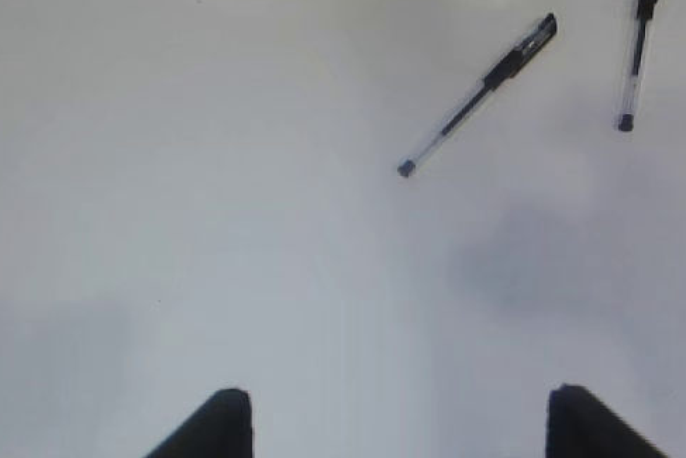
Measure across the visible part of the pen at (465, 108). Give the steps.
Real span ~ 14.7 cm
Edges: (399, 172), (555, 22)
Apparent span = sqrt((555 - 399)**2 + (172 - 22)**2) = 216 px
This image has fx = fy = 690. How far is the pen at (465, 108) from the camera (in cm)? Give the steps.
Distance from the camera = focal length * real span / apparent span = 690 * 14.7 / 216 = 47.0 cm
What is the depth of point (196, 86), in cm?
44.0
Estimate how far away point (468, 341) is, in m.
0.406
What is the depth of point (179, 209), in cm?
41.9
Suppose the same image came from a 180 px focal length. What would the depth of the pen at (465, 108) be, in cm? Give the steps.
Distance from the camera = focal length * real span / apparent span = 180 * 14.7 / 216 = 12.2 cm
